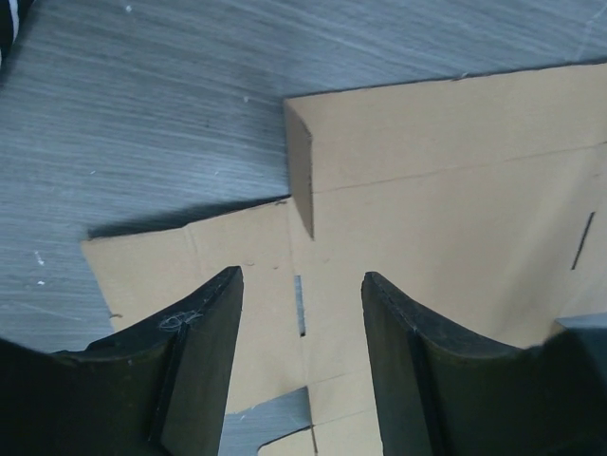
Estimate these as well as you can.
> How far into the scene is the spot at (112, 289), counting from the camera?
Roughly 0.233 meters.
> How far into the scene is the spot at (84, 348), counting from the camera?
Roughly 0.249 meters.
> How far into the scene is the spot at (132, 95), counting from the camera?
Roughly 0.185 meters.
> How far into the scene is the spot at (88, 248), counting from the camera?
Roughly 0.217 meters.
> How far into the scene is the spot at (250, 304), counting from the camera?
Roughly 0.266 meters.
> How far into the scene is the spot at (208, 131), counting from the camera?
Roughly 0.202 meters.
